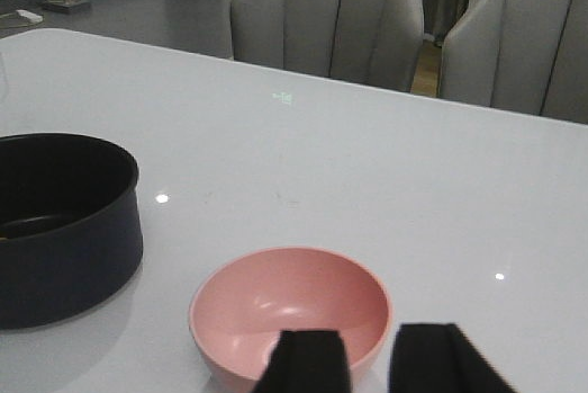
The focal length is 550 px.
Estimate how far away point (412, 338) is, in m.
0.105
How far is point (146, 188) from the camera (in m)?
0.604
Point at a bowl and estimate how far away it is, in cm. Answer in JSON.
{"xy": [271, 291], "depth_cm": 42.5}
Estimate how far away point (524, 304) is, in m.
0.492
